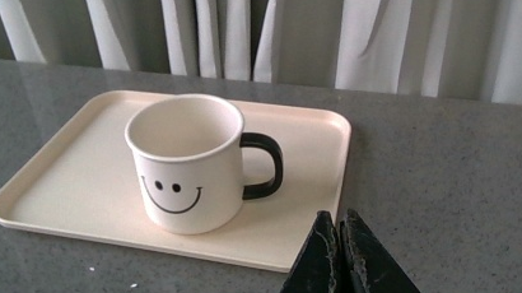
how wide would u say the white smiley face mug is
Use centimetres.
Measured across, the white smiley face mug comes to 11.2cm.
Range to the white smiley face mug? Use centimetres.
The white smiley face mug has a depth from the camera of 46.4cm.
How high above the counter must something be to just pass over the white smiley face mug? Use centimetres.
Measured up from the counter, the highest point of the white smiley face mug is at 8.8cm.
